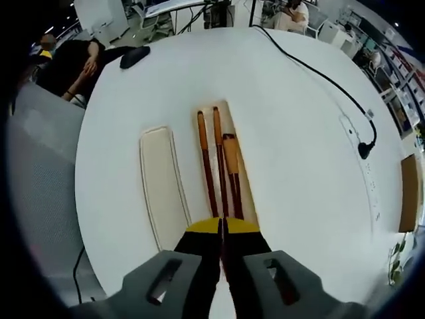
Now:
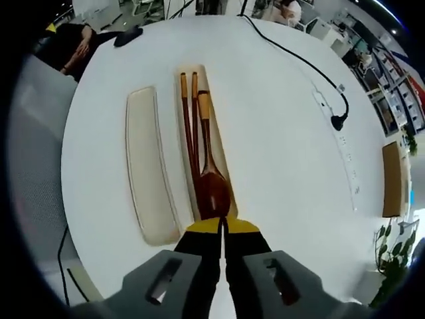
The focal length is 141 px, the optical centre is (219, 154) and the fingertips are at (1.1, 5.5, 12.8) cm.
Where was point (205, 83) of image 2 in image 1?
[230, 122]
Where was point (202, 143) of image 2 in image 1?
[232, 204]
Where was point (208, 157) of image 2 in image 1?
[239, 216]
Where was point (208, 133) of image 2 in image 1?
[239, 192]
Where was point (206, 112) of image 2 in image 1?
[234, 164]
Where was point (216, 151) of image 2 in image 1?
[247, 206]
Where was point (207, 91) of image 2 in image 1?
[233, 134]
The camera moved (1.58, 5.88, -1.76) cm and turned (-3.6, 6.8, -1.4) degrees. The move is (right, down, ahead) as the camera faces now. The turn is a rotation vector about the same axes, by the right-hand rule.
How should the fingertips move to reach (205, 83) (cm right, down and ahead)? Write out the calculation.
Same point in image 1: (230, 122)
Lens distortion: too large to triangulate
Depth by eye ≈ 20.2 cm
Right of the camera ≈ -2.3 cm
Down from the camera ≈ -11.3 cm
Offset = (right, down, depth) - fingertips = (-2.3, -11.3, 20.2) - (1.1, 5.5, 12.8) = (-3.4, -16.8, 7.4) cm
Between the fingers? no
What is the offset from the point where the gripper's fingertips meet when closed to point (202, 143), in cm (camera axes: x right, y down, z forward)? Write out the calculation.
Same point in image 1: (232, 204)
Lens distortion: small
Corrected for the turn = (232, 204) rotated by (3.6, -6.8, 1.4) degrees = (214, 194)
Shift in y = 194 - 143 = 51 px
Pixels from centre = 194 - 154 = 40 px
Depth = (focal length × move down - pixels from centre × move ahead) / shift = (141 × 5.88 - 40 × (-1.76)) / 51 = (829.08 - (-70.4)) / 51 = 899.48 / 51 = 17.6 cm
Right of the camera = (x - centre x) × depth / focal length = (202 - 219) × 17.6 / 141 = -2.1 cm
Down from the camera = (y - centre y) × depth / focal length = (143 - 154) × 17.6 / 141 = -1.4 cm
Offset = (right, down, depth) - fingertips = (-2.1, -1.4, 17.6) - (1.1, 5.5, 12.8) = (-3.2, -6.9, 4.8) cm
Between the fingers? no
